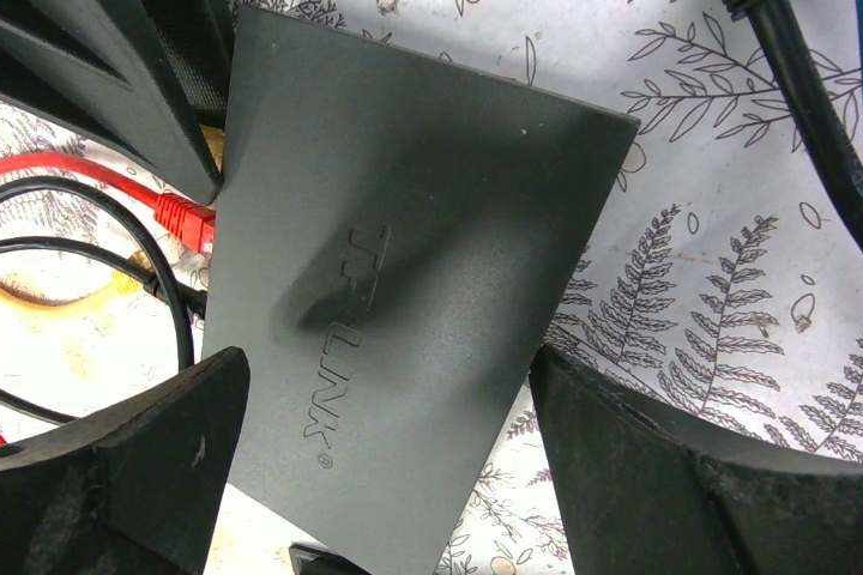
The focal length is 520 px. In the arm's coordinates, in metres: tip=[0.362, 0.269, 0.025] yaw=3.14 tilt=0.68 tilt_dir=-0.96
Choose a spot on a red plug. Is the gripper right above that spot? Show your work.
Red plug: at (182, 216)
Where the gripper would land: (388, 357)
Error right in the image: about -0.075 m
Error up in the image: about 0.035 m
Image right, in the arm's axes = (cos(yaw), sin(yaw)) = (cos(3.14), sin(3.14)) = (-1.000, 0.002)
Image up, in the arm's axes = (-sin(yaw), cos(yaw)) = (-0.002, -1.000)
Move = error right * image right + error up * image up = -0.075 * (-1.000, 0.002) + 0.035 * (-0.002, -1.000) = (0.075, -0.035) m
New position = tip + move = (0.362, 0.269) + (0.075, -0.035) = (0.437, 0.234) m
Distance to move = sqrt(0.075^2 + (-0.035)^2) = 0.083 m
Lined up (within 0.02 m)? 0.083 >= 0.02, so no
